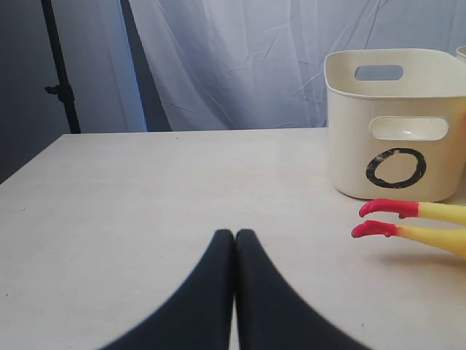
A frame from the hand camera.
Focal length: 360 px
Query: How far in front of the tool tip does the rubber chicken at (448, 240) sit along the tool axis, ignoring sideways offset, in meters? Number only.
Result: 0.199
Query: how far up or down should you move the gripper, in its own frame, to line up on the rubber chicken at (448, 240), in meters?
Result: 0.125 down
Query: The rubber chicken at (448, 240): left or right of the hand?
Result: right
